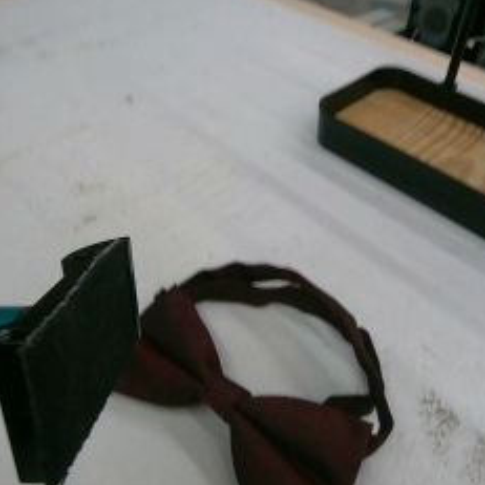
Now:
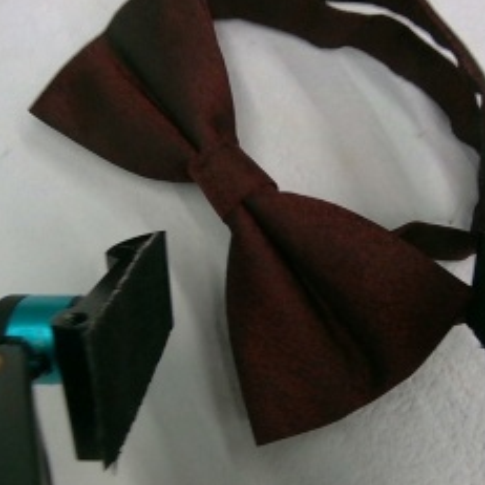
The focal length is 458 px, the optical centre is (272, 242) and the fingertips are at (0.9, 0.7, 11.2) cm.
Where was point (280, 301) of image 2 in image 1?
[267, 460]
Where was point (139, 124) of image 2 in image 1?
[162, 374]
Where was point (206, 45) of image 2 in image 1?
[195, 321]
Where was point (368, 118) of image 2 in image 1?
[294, 341]
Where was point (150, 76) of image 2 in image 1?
[165, 345]
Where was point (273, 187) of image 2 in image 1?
[249, 395]
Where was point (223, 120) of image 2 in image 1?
[213, 362]
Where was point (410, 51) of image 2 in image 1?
[308, 298]
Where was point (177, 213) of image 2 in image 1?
[191, 425]
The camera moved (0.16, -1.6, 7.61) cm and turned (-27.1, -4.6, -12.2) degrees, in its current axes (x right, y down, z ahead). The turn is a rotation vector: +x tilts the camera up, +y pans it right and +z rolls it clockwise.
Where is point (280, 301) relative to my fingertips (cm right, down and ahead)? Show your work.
In image 1: (267, 460)
Lens distortion: small
Corrected for the turn = (267, 460) rotated by (27.1, 4.6, 12.2) degrees = (283, 229)
Parallax in y = 229 - 301 = -72 px
Pixels from centre = 229 - 242 = -13 px
Depth = (focal length * move down - pixels from centre * move ahead) / parallax = (458 * (-1.6) - (-13) * 7.61) / (-72) = (-732.8 - (-98.93)) / (-72) = -633.87 / (-72) = 8.8 cm
Right of the camera = (x - centre x) * depth / focal length = (280 - 272) * 8.8 / 458 = 0.2 cm
Down from the camera = (y - centre y) * depth / focal length = (301 - 242) * 8.8 / 458 = 1.1 cm
Offset = (right, down, depth) - fingertips = (0.2, 1.1, 8.8) - (0.9, 0.7, 11.2) = (-0.7, 0.4, -2.4) cm
Between the fingers? yes
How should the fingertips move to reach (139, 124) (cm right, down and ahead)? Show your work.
In image 1: (162, 374)
Lens distortion: small
Corrected for the turn = (162, 374) rotated by (27.1, 4.6, 12.2) degrees = (200, 132)
Parallax in x = 200 - 139 = 61 px
Pixels from centre = 200 - 272 = -72 px
Depth = (focal length * move right - pixels from centre * move ahead) / parallax = (458 * 0.16 - (-72) * 7.61) / 61 = (73.28 - (-547.92)) / 61 = 621.2 / 61 = 10.2 cm
Right of the camera = (x - centre x) * depth / focal length = (139 - 272) * 10.2 / 458 = -3.0 cm
Down from the camera = (y - centre y) * depth / focal length = (124 - 242) * 10.2 / 458 = -2.6 cm
Offset = (right, down, depth) - fingertips = (-3.0, -2.6, 10.2) - (0.9, 0.7, 11.2) = (-3.9, -3.3, -1.0) cm
Between the fingers? no
